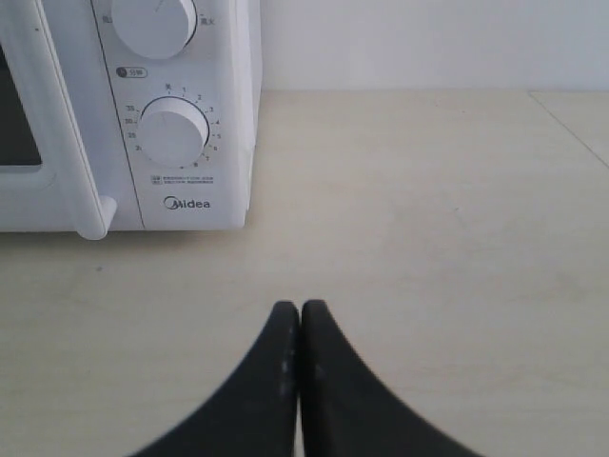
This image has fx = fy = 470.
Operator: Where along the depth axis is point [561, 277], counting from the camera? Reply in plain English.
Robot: The depth of point [561, 277] is 37.7 cm.
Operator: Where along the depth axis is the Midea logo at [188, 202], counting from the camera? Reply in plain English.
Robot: The depth of the Midea logo at [188, 202] is 36.6 cm.
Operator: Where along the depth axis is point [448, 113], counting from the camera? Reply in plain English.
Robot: The depth of point [448, 113] is 61.7 cm.
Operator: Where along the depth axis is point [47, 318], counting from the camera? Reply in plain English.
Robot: The depth of point [47, 318] is 33.3 cm.
